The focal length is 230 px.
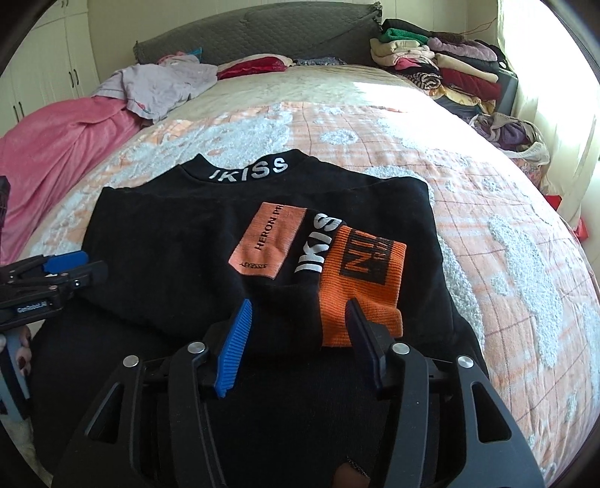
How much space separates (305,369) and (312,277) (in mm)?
58

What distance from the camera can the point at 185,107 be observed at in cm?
66.5

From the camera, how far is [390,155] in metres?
0.289

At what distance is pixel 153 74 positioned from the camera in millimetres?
616

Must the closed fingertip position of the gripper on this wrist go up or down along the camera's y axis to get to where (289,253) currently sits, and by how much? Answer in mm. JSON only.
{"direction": "up", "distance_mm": 31}

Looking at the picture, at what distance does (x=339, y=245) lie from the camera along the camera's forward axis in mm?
160

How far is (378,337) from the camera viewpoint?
81 mm

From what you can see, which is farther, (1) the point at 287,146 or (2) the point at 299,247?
(1) the point at 287,146

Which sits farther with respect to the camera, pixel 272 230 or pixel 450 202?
pixel 450 202

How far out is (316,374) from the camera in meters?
0.116

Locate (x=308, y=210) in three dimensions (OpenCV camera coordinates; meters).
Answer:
(0.009, -0.030, 0.190)

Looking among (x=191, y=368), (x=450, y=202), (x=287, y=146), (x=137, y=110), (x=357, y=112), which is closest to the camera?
(x=191, y=368)

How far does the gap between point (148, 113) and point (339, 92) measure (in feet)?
2.069

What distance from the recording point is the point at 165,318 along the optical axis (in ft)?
0.419

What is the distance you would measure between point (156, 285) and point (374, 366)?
5.93 inches

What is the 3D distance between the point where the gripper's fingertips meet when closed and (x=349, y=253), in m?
0.053

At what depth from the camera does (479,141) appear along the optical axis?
0.361 m

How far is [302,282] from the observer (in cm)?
14.6

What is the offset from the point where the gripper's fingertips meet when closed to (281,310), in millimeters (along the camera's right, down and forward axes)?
(-10, 1, 0)

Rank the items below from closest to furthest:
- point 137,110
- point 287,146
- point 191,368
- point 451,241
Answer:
point 191,368, point 451,241, point 287,146, point 137,110

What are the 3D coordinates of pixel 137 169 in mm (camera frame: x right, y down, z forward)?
(-300, -143, 338)

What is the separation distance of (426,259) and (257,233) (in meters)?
0.130

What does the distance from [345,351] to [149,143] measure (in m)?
0.536

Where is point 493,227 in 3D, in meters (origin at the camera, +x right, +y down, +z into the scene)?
(0.218, -0.021, 0.187)

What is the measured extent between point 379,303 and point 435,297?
0.040 meters

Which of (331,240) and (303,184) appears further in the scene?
(303,184)

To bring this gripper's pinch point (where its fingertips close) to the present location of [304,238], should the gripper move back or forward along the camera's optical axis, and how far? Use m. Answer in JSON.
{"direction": "forward", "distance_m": 0.044}
